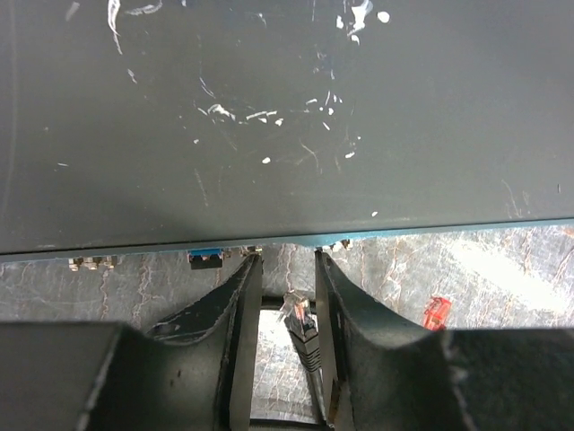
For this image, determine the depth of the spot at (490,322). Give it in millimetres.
211 millimetres
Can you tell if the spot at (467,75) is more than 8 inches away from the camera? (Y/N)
N
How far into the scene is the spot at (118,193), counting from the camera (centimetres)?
11.3 centimetres
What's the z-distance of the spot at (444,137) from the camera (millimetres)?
139 millimetres
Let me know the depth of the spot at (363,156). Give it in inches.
5.2 inches
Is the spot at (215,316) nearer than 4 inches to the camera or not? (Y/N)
Y
